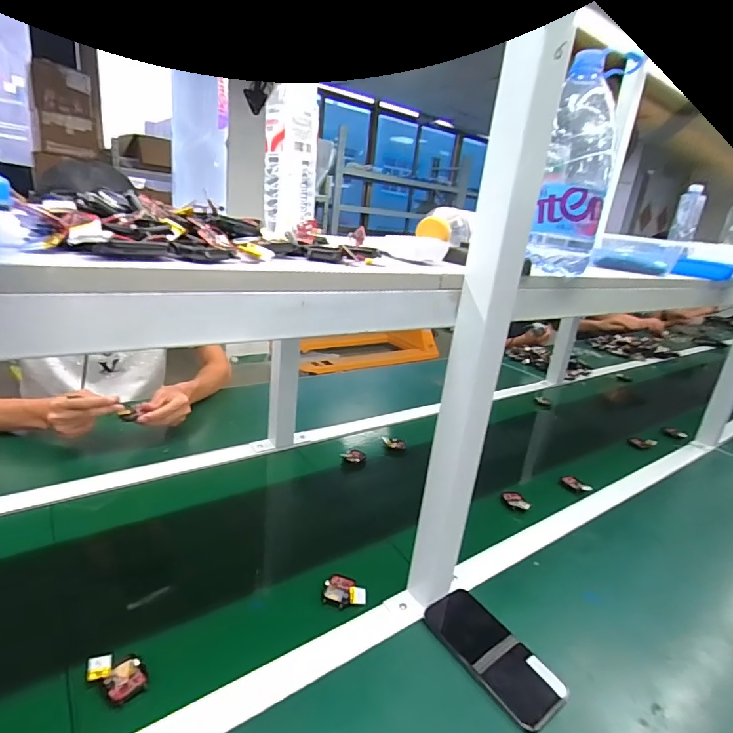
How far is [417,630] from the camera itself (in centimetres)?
52.3

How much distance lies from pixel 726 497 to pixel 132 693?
1.00 m

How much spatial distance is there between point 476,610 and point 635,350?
135.8 centimetres

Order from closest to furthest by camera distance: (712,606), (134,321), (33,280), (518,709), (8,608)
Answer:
(33,280), (134,321), (518,709), (712,606), (8,608)

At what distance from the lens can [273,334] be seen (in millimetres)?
355

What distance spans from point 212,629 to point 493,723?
304 mm

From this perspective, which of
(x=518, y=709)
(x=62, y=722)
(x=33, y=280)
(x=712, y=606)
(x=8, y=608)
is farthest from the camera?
(x=8, y=608)

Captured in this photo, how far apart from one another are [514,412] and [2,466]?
56.89 inches

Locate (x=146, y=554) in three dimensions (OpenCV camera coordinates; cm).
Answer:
(-50.8, 43.4, 102.9)

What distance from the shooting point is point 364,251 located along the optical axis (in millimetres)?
457

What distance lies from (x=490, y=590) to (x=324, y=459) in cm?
38.4

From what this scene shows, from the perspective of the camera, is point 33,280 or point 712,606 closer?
point 33,280

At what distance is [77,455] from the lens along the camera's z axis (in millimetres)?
819

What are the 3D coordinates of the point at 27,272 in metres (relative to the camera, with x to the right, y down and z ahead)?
(-0.191, -0.053, 0.251)

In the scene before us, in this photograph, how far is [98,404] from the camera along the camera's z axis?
2.477 ft

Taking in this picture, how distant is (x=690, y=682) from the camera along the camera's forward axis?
1.611 feet

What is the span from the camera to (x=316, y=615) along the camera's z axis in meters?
0.53

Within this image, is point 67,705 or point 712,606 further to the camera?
point 712,606

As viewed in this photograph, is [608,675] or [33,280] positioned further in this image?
[608,675]

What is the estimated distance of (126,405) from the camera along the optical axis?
2.653ft

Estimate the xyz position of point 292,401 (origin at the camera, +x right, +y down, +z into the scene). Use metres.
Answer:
(-0.139, 0.066, 0.841)

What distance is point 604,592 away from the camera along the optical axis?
59.5 centimetres

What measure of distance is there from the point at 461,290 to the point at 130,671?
0.50 m
